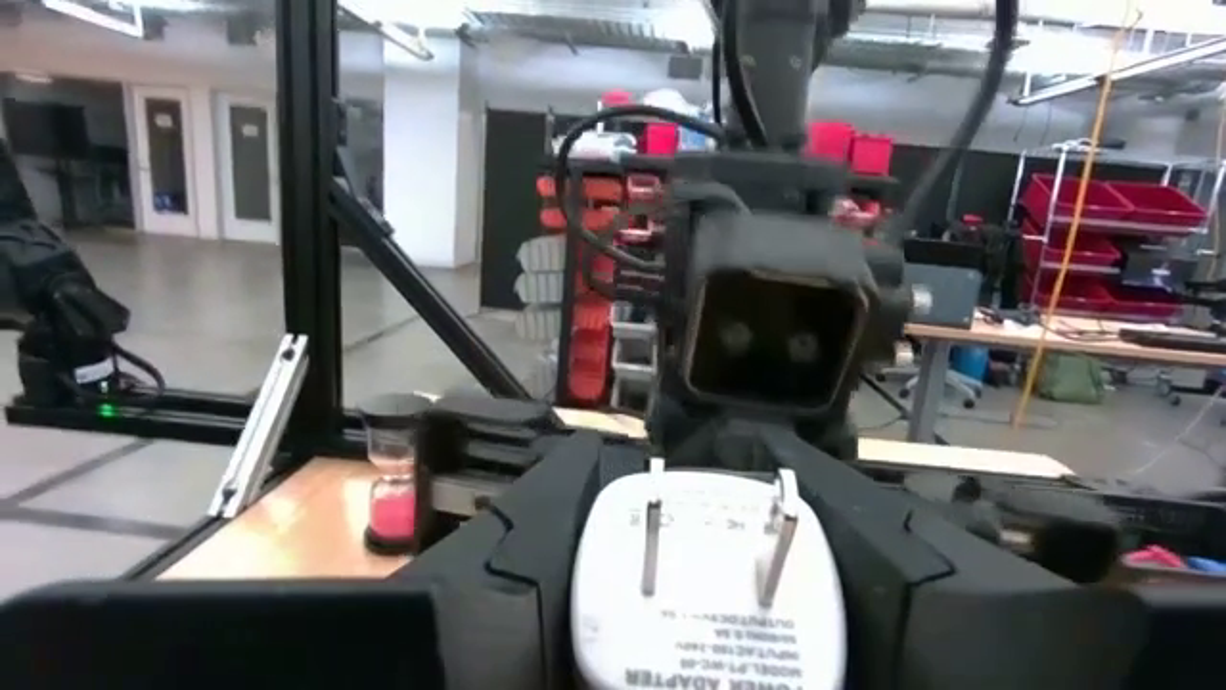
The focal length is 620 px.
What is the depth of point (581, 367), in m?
2.519
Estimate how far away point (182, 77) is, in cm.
425.3
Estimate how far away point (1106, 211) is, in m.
3.852
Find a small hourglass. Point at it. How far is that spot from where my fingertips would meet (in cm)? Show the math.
Where the fingertips would meet: pixel (676, 455), depth ≈ 10.9 cm
Small hourglass: pixel (393, 413), depth ≈ 38.5 cm
Ahead = object depth - fingertip depth = 38.5 - 10.9 = 27.6 cm
Right of the fingertips ≈ -14.9 cm
Down from the fingertips ≈ 2.1 cm
Distance = sqrt(ahead^2 + right^2 + down^2) = sqrt(27.6^2 + (-14.9)^2 + 2.1^2) = 31.4 cm
